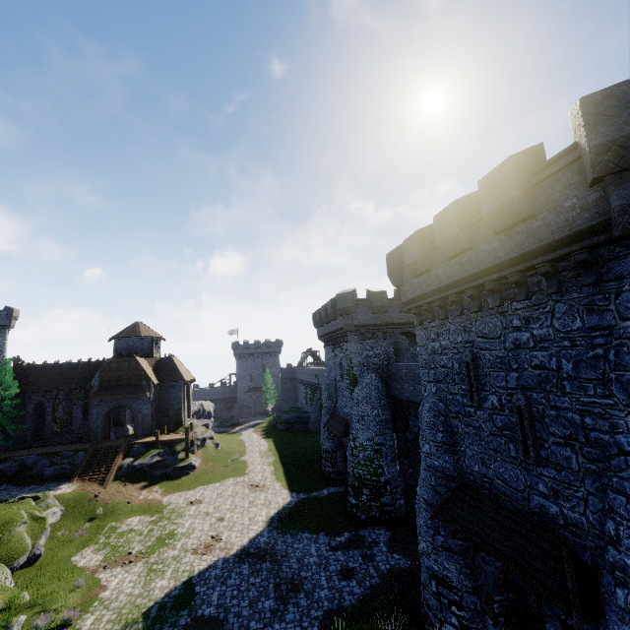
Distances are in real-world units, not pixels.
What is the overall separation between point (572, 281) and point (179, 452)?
3756 cm

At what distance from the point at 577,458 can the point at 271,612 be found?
49.8ft

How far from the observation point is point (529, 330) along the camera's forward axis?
31.4ft

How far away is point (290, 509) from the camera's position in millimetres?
24938

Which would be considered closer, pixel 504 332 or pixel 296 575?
pixel 504 332

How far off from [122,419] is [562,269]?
49.7 metres

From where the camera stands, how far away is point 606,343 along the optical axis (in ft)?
24.7

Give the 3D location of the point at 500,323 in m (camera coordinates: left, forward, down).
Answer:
(-6.27, 10.64, 0.28)

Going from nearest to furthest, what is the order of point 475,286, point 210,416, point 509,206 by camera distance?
1. point 509,206
2. point 475,286
3. point 210,416

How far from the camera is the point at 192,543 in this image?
20.6 meters

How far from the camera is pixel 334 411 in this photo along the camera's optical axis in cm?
3134

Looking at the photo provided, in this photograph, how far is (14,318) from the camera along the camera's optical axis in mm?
49406

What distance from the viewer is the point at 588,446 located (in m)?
8.02

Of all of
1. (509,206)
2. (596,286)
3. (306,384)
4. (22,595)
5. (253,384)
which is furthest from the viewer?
(253,384)

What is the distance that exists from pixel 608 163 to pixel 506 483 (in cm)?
976

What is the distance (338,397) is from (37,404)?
35.0 metres

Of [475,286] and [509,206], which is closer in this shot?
[509,206]

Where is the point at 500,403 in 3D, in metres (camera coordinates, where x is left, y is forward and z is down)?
(-6.34, 10.77, 3.01)

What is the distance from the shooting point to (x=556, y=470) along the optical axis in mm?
8875

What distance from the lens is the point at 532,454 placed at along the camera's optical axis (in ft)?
31.2

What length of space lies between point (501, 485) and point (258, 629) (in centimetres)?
1244

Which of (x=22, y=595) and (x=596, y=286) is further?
(x=22, y=595)

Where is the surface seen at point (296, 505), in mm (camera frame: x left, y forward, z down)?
(1481, 25625, 15495)
